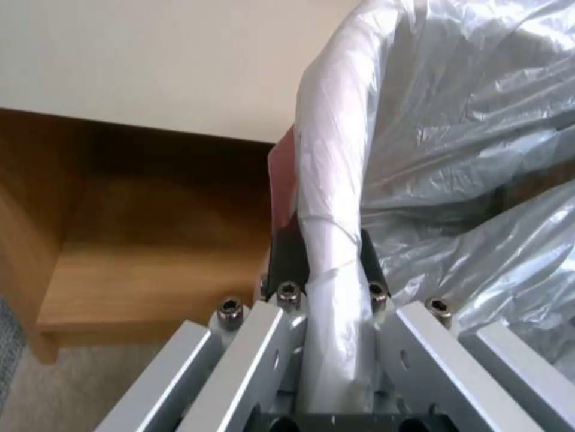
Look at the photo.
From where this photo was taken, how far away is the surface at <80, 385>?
36 centimeters
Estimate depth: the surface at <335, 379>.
9 centimeters
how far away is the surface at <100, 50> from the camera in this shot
17 centimeters
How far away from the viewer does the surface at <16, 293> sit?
29 centimeters
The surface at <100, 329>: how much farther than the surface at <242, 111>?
15 centimeters
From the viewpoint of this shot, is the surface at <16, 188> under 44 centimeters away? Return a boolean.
True
